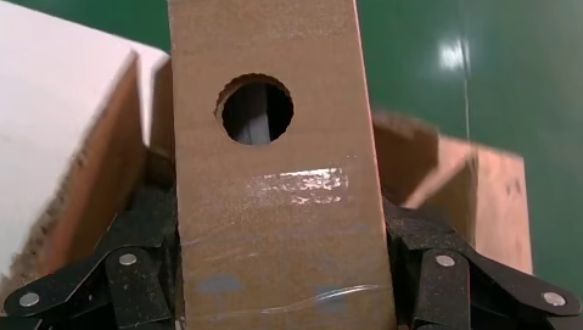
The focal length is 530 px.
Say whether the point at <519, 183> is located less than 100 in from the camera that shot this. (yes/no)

Yes.

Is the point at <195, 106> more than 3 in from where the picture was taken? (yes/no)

Yes.

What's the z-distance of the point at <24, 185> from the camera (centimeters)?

I'd estimate 54.7 cm.

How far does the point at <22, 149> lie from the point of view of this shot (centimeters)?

56.4 cm, roughly.

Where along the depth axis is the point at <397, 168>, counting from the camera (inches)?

About 19.9 in from the camera.

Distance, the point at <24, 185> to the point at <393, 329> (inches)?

I get 20.6 in.

